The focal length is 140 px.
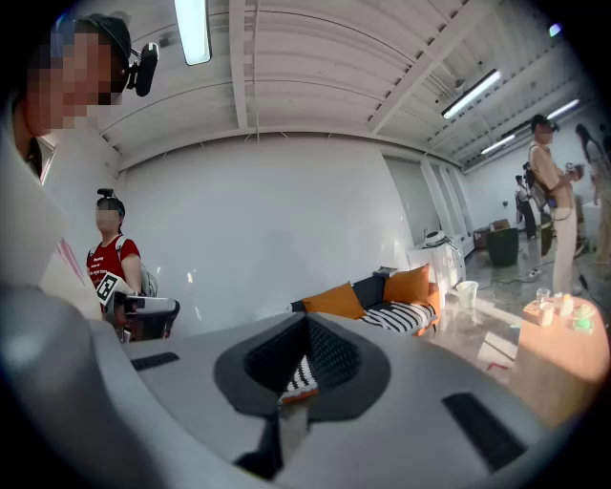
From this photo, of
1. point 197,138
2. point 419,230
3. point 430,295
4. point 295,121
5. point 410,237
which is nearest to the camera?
point 430,295

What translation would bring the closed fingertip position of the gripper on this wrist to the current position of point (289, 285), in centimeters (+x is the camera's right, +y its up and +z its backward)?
(-14.8, -36.3, -126.3)

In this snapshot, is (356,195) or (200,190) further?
(356,195)

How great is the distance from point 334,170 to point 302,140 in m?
0.606

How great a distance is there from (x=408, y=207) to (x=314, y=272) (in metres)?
2.091

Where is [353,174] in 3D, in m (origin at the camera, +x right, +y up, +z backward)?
(0.650, 0.923, -1.796)

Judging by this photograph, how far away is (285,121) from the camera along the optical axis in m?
1.511

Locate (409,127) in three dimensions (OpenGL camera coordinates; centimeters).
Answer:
(188.3, 209.4, -187.1)

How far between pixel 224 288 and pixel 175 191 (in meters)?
1.225

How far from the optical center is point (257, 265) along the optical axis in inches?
52.51

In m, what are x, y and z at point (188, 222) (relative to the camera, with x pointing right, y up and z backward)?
(-1.198, 0.209, -1.235)

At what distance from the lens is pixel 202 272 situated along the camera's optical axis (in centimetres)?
120.2

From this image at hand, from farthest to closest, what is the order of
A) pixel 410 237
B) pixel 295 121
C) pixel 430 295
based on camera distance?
pixel 410 237, pixel 295 121, pixel 430 295

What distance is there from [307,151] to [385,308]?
2.016 metres

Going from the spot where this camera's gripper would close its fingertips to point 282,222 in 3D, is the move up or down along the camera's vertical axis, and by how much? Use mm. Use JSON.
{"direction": "up", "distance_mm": 262}

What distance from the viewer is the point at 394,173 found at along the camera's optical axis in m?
2.275

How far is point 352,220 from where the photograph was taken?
1.660 metres

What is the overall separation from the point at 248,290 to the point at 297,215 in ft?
2.955

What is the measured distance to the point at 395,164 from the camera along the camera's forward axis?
233.9cm

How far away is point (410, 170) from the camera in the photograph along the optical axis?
2.453 m

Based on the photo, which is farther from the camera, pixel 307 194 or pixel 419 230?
pixel 419 230

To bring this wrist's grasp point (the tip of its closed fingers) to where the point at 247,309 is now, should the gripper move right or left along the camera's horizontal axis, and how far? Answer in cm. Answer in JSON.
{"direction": "left", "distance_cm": 54.1}

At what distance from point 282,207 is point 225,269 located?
83.9 centimetres

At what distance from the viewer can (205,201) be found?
4.307ft

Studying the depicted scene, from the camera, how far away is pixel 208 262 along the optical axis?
1.231m

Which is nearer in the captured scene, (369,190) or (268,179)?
(268,179)

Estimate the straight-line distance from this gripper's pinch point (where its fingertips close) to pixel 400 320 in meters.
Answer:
1.258
